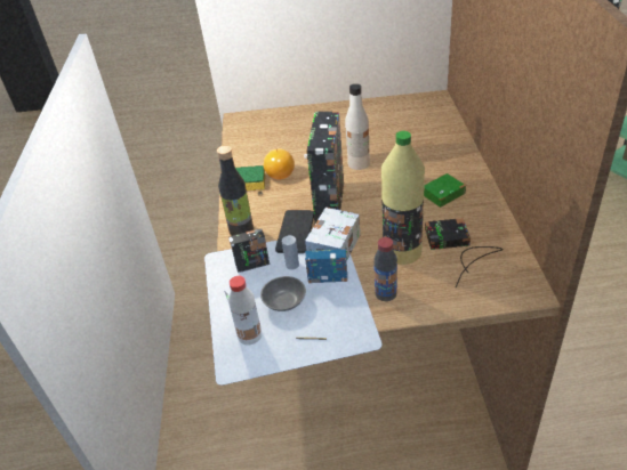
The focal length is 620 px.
**Question:** Compare the cylinder @ (290, 252) with the bottle @ (358, 131): which one is closer to the camera?
**Answer:** The cylinder

**Question:** How far from the camera would you say the box @ (447, 234) is in centimetres? No need to be exact.
**Answer:** ~140cm

**Question:** what's the gap in depth from the surface at (457, 183) to the surface at (339, 362)
I need it in centimetres. No need to be exact.
**Answer:** ~60cm

**Question:** What depth does the camera see the surface at (469, 423) at in centimetres? No need to be exact.
**Answer:** ~191cm

